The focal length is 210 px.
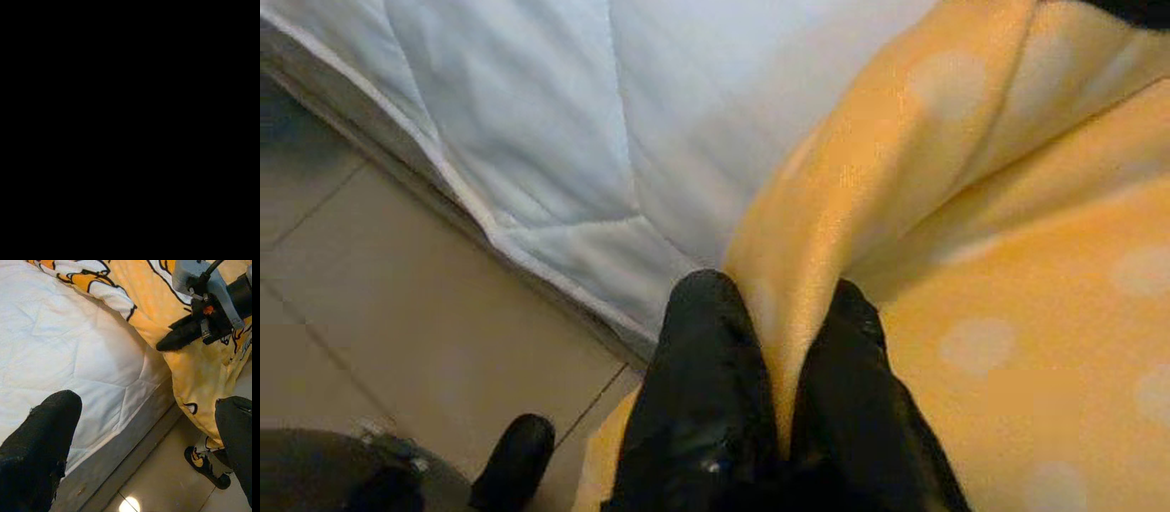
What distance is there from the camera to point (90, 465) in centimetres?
40.8

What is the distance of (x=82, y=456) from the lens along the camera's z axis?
0.357 m

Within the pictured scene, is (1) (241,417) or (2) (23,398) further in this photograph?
(2) (23,398)

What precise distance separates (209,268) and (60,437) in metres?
0.225

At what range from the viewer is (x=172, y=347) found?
0.323m

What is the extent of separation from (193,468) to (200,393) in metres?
0.497

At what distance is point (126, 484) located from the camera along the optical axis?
0.794 metres

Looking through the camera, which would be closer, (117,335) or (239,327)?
(239,327)

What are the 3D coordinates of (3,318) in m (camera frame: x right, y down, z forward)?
(-0.234, -0.129, 0.414)

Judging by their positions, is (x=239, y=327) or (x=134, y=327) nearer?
(x=239, y=327)

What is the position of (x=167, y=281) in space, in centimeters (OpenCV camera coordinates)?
(7.6, -19.2, 39.4)

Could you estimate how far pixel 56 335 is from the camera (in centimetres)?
37.8

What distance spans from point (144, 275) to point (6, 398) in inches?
12.65

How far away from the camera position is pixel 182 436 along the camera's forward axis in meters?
0.848

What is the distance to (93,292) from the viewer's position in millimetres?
385

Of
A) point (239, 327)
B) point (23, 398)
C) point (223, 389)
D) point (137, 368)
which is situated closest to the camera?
point (239, 327)

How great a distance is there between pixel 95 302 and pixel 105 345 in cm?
9.9

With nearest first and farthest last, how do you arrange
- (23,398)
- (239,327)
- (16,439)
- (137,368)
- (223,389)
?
(16,439) → (239,327) → (23,398) → (137,368) → (223,389)

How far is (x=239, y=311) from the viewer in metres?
0.252

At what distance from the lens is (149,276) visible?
399 mm

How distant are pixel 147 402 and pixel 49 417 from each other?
37.1 centimetres

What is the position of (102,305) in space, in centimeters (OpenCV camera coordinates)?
(-4.3, -14.8, 39.6)
